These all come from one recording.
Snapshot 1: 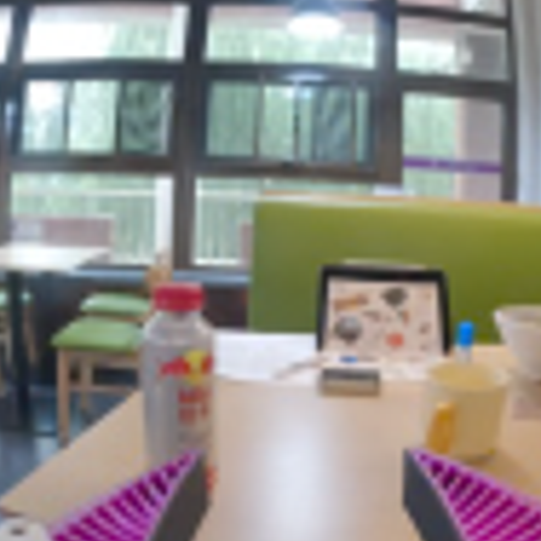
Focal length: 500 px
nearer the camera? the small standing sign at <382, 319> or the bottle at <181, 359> the bottle
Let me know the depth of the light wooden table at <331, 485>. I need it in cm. 45 cm
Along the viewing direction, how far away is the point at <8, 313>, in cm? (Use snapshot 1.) 235 cm
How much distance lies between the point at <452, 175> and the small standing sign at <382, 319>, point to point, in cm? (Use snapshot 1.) 265 cm
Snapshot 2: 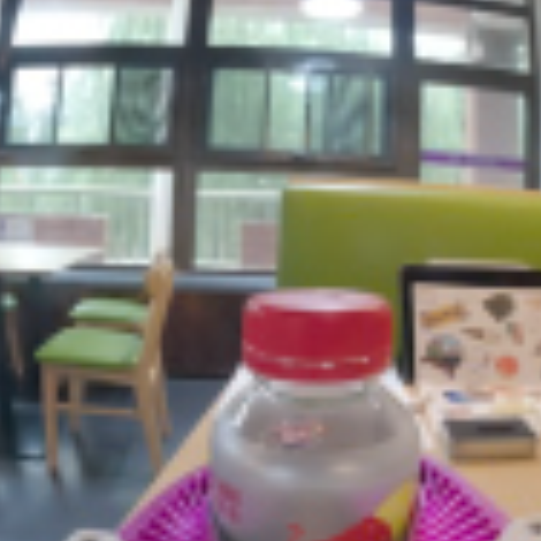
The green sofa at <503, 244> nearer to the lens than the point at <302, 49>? yes
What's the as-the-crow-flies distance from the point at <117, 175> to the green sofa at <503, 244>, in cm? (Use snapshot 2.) 242 cm
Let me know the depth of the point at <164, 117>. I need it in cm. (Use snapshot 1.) 319 cm
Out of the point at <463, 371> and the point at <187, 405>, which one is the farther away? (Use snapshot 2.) the point at <187, 405>
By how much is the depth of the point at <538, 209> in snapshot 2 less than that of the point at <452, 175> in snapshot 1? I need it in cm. 214 cm
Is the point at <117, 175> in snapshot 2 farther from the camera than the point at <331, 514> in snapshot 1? yes
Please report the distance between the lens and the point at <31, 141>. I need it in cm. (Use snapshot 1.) 316 cm
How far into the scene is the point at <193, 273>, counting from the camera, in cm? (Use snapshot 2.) 300 cm
